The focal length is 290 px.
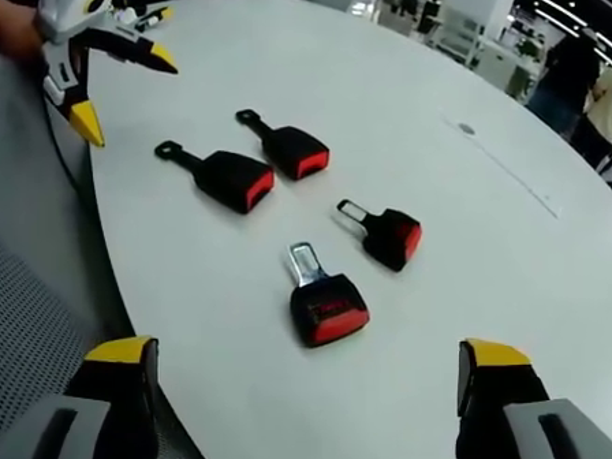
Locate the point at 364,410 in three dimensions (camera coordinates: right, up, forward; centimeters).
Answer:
(4.5, -14.1, 19.1)

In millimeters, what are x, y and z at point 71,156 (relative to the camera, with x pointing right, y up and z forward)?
(-325, 94, 298)

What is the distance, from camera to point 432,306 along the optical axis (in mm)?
255

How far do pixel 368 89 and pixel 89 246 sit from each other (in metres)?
0.543

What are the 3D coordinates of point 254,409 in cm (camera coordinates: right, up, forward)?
(-3.6, -13.2, 18.1)

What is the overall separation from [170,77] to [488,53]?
3264mm

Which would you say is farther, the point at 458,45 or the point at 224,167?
the point at 458,45

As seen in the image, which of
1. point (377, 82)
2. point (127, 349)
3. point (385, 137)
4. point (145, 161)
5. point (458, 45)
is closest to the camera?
point (127, 349)

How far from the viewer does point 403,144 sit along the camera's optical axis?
0.415 metres

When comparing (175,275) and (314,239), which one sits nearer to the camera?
(175,275)

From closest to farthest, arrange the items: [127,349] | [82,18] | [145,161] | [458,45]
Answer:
1. [127,349]
2. [82,18]
3. [145,161]
4. [458,45]

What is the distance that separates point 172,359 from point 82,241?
17.0cm

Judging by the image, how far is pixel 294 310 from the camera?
222mm

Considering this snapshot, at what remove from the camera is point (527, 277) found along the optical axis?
294mm

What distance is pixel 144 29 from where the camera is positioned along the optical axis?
66.2 centimetres

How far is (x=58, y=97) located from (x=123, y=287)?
19.3cm

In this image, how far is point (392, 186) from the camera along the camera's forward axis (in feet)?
1.143

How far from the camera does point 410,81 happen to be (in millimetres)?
611

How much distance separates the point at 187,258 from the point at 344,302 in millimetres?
141

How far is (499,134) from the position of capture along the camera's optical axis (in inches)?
20.96

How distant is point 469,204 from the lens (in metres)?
0.356

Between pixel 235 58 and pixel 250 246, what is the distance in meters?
0.484

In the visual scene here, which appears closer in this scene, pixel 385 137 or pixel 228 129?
pixel 228 129
